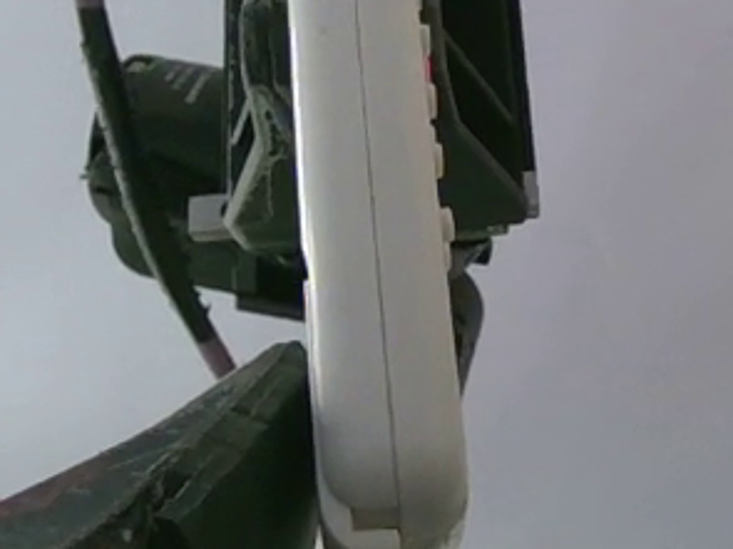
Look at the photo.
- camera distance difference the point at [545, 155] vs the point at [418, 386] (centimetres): 62.2
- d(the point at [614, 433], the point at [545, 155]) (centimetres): 21.0
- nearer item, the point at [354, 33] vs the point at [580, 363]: point at [354, 33]
